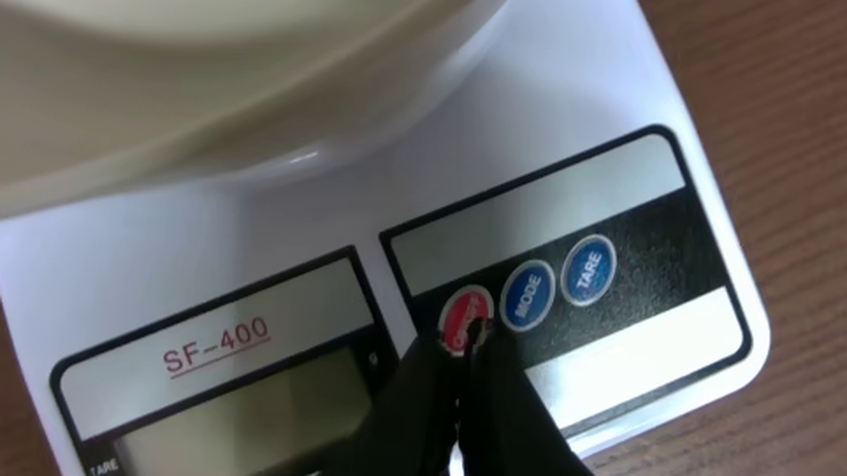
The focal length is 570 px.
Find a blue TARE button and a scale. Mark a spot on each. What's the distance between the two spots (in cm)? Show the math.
Blue TARE button: pixel (589, 266), depth ~ 12.2 cm
Scale: pixel (222, 302), depth ~ 11.7 cm
Gap across the image ~ 7.7 cm
Depth gap = 12.2 - 11.7 = 0.5 cm
Straight-line distance = sqrt(gap across the image**2 + depth gap**2) = sqrt(7.7**2 + 0.5**2) = 7.7 cm
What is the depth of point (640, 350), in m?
0.122
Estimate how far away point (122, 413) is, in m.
0.115
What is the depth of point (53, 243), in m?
0.117
